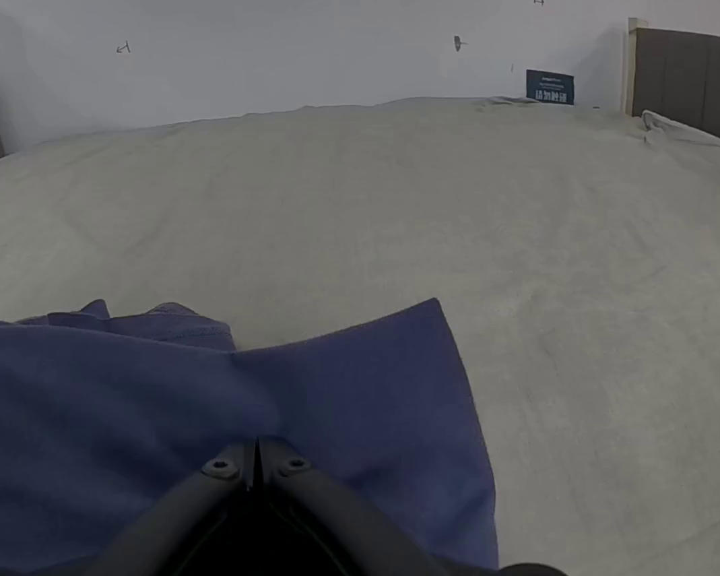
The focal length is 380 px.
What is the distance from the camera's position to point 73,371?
0.348 ft

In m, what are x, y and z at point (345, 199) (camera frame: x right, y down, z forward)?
(-0.012, -0.078, 0.335)

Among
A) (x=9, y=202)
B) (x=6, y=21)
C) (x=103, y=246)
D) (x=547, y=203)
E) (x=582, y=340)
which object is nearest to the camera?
(x=582, y=340)

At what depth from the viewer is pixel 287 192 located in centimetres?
35.4

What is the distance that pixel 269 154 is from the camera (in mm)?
478

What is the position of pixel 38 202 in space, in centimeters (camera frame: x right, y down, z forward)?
(-40.8, -11.2, 36.4)

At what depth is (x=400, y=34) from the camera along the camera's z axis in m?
0.912

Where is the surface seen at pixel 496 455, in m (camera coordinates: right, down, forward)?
(0.057, 0.065, 0.140)

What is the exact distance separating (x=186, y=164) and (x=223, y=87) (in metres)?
0.663

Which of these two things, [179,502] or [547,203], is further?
[547,203]

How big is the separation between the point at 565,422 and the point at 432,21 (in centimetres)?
108.7

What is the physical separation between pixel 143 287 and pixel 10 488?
0.528ft

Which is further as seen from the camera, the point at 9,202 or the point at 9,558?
the point at 9,202

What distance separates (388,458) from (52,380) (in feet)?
0.388

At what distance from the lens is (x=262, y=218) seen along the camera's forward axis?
304 millimetres

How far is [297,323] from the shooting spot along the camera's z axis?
0.199 meters

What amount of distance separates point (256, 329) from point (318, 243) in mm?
95

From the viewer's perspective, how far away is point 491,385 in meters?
0.169

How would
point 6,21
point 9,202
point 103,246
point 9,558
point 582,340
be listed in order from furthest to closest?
point 6,21, point 9,202, point 103,246, point 582,340, point 9,558

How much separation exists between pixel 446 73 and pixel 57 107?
49.16 inches

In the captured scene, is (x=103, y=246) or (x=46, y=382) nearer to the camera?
(x=46, y=382)

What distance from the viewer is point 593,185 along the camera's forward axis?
0.387m

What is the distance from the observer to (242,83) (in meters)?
0.950
